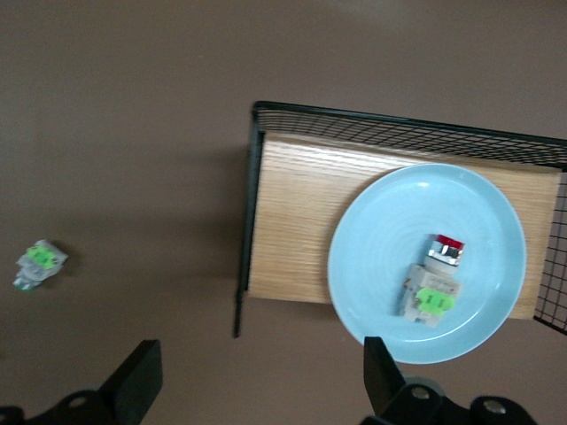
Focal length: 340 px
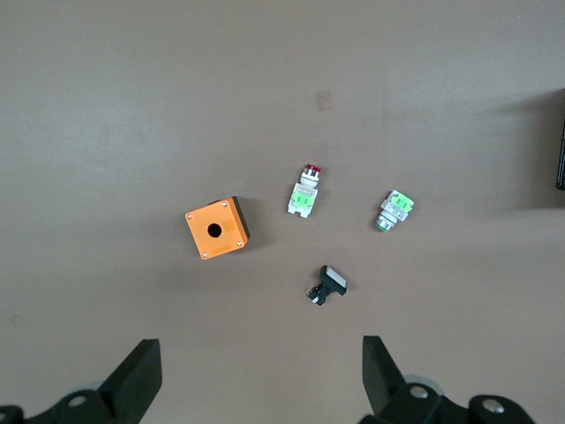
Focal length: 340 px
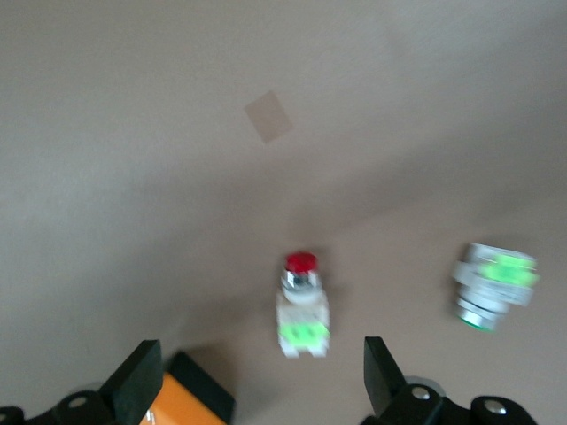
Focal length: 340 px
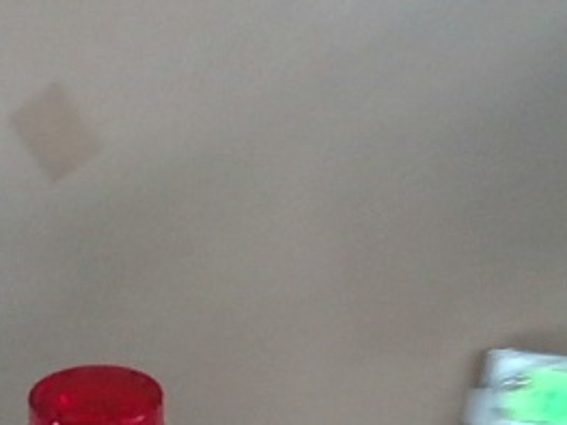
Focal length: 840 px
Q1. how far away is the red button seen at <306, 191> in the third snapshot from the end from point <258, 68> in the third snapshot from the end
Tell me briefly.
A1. Around 20.7 centimeters, point to point.

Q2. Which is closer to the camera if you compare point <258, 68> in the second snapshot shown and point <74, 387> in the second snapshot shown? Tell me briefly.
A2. Point <258, 68> in the second snapshot shown is closer.

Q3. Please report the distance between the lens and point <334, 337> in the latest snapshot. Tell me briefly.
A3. 32.3 centimeters or so.

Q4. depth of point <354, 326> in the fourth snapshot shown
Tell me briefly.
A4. It's roughly 32.3 centimeters from the lens.

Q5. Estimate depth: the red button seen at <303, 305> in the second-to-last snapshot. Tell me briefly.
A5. 25.4 centimeters, roughly.

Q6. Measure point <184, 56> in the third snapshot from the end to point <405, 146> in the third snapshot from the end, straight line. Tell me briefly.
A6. It's about 37.9 centimeters.

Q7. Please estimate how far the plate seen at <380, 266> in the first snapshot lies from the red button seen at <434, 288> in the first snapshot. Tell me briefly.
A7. Close to 5.1 centimeters.

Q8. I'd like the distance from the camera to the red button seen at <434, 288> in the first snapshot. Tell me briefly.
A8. Somewhere near 30.9 centimeters.

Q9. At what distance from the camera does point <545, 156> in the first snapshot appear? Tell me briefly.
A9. Close to 29.6 centimeters.

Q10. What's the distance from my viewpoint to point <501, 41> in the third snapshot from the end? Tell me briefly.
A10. Around 51.0 centimeters.

